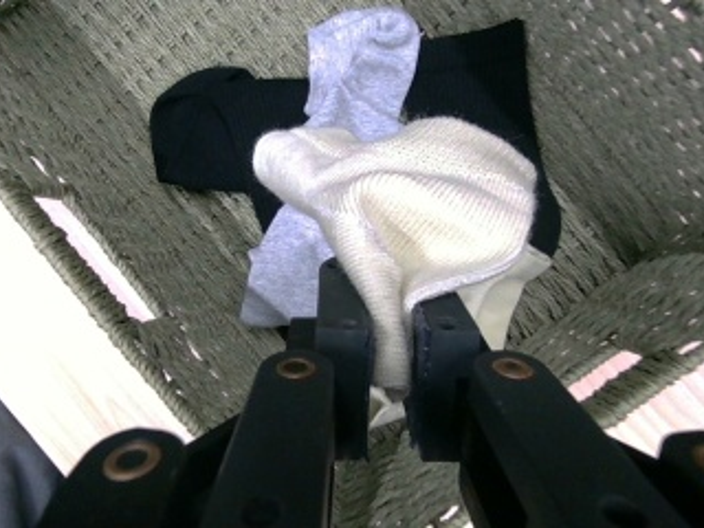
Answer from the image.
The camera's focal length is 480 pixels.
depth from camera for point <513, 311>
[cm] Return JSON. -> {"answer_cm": 29.8}
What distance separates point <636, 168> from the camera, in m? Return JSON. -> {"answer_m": 0.279}
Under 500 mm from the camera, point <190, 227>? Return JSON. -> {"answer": true}
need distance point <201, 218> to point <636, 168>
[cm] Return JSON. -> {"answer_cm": 26.4}
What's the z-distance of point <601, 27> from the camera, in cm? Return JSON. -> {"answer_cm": 22.3}
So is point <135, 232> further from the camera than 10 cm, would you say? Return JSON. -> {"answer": true}
